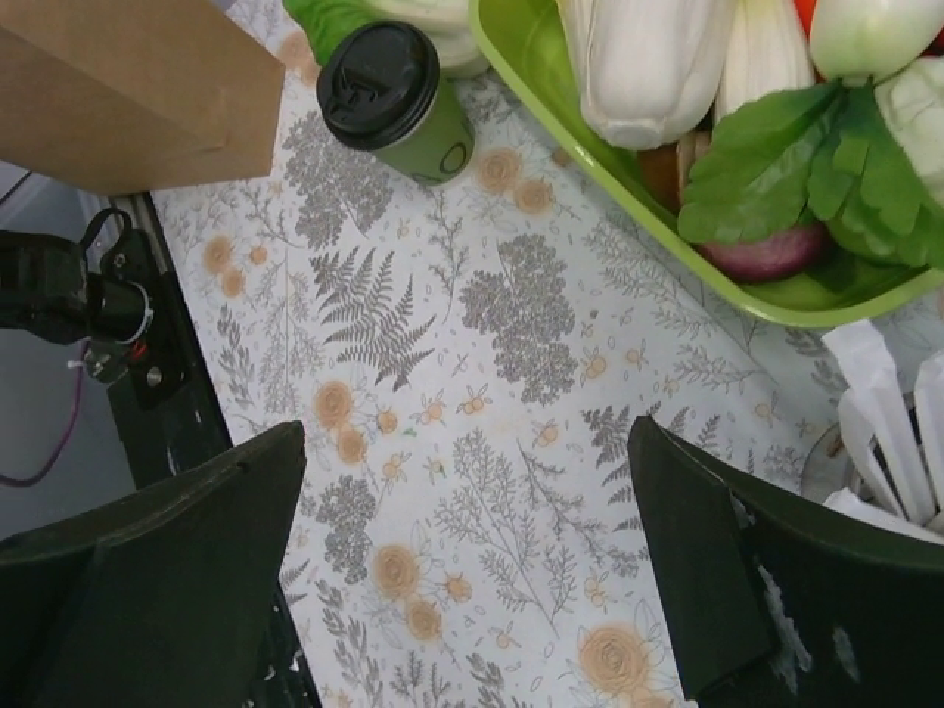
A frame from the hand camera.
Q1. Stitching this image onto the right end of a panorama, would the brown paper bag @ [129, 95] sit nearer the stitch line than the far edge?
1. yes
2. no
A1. 1

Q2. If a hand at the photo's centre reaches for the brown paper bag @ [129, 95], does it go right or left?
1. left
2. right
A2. 1

